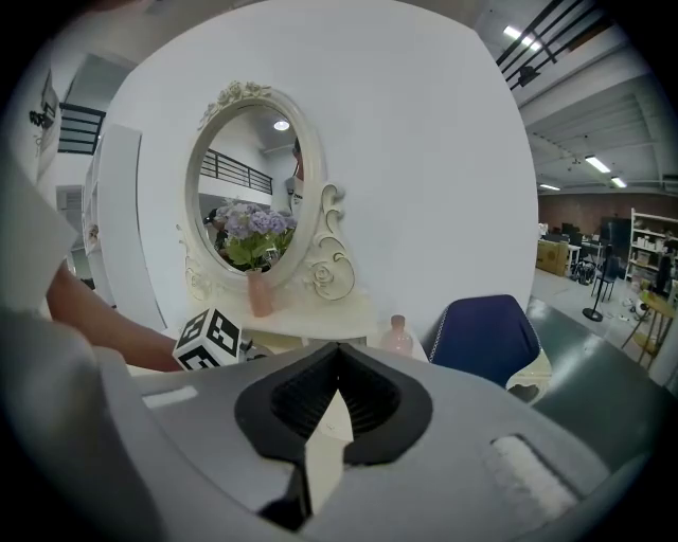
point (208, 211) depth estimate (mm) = 444
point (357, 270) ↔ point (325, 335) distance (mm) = 180
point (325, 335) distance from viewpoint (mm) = 329
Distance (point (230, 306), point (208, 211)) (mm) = 338
